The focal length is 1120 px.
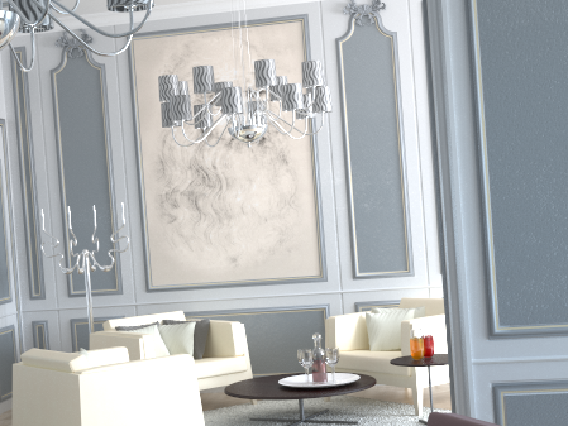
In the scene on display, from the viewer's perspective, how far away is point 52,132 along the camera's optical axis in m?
8.03

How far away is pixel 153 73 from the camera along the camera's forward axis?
793cm

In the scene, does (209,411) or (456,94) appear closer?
(456,94)

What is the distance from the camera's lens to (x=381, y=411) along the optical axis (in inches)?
265

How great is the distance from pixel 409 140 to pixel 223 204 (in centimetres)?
135

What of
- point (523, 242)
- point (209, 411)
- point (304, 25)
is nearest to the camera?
point (523, 242)

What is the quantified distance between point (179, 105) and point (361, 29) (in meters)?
2.04

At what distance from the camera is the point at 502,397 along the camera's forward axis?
13.3 ft

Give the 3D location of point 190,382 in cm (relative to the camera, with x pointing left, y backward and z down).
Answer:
(48, -567, 86)

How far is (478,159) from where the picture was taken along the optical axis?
405cm

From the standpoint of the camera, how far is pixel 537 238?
404 cm

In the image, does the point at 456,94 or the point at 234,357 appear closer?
the point at 456,94

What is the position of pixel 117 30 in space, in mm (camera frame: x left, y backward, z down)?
(1190, -7956, -1297)

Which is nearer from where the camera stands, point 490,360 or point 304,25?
point 490,360

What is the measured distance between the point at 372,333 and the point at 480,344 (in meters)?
3.08

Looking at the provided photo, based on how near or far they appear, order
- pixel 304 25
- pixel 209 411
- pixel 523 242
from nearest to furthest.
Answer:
pixel 523 242
pixel 209 411
pixel 304 25

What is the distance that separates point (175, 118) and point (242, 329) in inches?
67.1

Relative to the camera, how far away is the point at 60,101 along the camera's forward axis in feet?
26.3

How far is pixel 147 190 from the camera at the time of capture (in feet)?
26.1

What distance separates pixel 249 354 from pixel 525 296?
13.2 feet

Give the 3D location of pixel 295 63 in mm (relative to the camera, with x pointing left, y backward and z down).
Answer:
(-73, -7799, -1027)

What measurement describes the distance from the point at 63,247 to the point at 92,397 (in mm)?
2862

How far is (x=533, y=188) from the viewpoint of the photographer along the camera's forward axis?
4.04 metres
